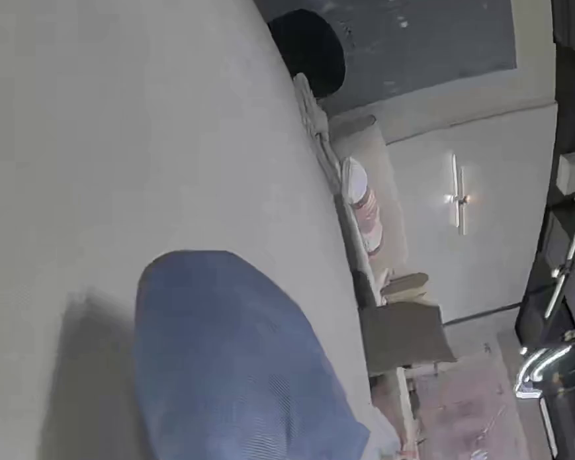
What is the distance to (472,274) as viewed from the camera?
4.831 meters

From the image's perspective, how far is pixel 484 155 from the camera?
350.2 cm

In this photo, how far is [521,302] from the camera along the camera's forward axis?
17.900 feet

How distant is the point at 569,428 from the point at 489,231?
10.160 ft

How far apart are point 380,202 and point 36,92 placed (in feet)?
11.898

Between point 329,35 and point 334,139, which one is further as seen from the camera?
point 334,139

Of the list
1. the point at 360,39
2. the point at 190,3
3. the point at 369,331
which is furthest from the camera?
the point at 360,39

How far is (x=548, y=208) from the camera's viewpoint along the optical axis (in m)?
4.144

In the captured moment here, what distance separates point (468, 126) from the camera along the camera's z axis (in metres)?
3.288

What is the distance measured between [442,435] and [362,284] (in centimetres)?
565.3

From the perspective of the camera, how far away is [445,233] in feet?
13.985

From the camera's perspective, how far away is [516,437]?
5.084 metres

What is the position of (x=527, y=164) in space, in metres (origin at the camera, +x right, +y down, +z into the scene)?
(2.578, -0.820, 3.573)

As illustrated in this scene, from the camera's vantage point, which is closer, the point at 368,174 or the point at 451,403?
the point at 368,174

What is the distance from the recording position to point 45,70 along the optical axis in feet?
0.409

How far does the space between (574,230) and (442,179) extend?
193.4cm

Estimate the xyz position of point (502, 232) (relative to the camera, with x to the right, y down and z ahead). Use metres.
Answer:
(2.699, -0.079, 4.302)

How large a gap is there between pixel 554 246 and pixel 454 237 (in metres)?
1.524

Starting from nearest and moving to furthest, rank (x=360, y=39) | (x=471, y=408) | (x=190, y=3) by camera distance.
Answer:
(x=190, y=3) < (x=360, y=39) < (x=471, y=408)

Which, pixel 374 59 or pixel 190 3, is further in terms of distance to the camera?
pixel 374 59

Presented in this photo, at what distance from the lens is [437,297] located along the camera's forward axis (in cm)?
514.1

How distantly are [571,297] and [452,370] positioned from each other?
10.598 feet

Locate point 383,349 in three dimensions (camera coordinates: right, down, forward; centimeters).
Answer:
(44.2, 52.4, 160.4)
